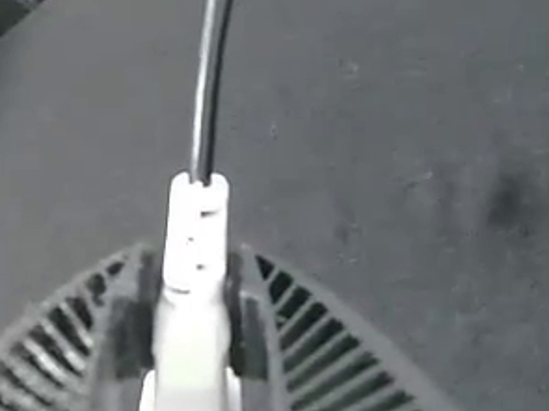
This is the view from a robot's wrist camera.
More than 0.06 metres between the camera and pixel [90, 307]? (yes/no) Yes.
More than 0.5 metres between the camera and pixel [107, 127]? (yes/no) No.
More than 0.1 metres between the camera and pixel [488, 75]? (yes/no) Yes.
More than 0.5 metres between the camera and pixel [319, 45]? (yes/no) No.
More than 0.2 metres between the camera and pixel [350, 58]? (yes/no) Yes.
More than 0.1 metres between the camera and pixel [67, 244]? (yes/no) Yes.
